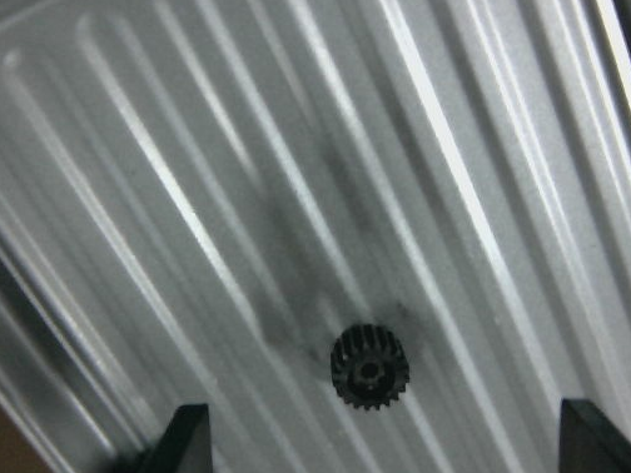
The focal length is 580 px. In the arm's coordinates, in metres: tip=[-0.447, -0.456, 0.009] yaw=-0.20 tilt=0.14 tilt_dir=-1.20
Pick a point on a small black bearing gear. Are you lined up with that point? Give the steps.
Small black bearing gear: pixel (367, 368)
Where the gripper would land: (378, 407)
Offset right in the image ≈ -0.003 m
Offset up in the image ≈ 0.010 m
Image right, in the arm's axes = (cos(yaw), sin(yaw)) = (cos(-0.20), sin(-0.20)) = (0.980, -0.199)
Image up, in the arm's axes = (-sin(yaw), cos(yaw)) = (0.199, 0.980)
Move = offset right * image right + offset up * image up = -0.003 * (0.980, -0.199) + 0.010 * (0.199, 0.980) = (-0.001, 0.010) m
New position = tip + move = (-0.447, -0.456) + (-0.001, 0.010) = (-0.448, -0.446) m
Distance to move = sqrt((-0.001)^2 + 0.010^2) = 0.010 m
Lined up (within 0.02 m)? 0.010 < 0.02, so yes
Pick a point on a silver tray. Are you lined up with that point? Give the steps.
Silver tray: pixel (460, 91)
Where the gripper would land: (378, 407)
Offset right in the image ≈ 0.023 m
Offset up in the image ≈ 0.086 m
Image right, in the arm's axes = (cos(yaw), sin(yaw)) = (cos(-0.20), sin(-0.20)) = (0.980, -0.199)
Image up, in the arm's axes = (-sin(yaw), cos(yaw)) = (0.199, 0.980)
Move = offset right * image right + offset up * image up = 0.023 * (0.980, -0.199) + 0.086 * (0.199, 0.980) = (0.040, 0.080) m
New position = tip + move = (-0.447, -0.456) + (0.040, 0.080) = (-0.407, -0.376) m
Distance to move = sqrt(0.040^2 + 0.080^2) = 0.089 m
Lined up (within 0.02 m)? 0.089 >= 0.02, so no
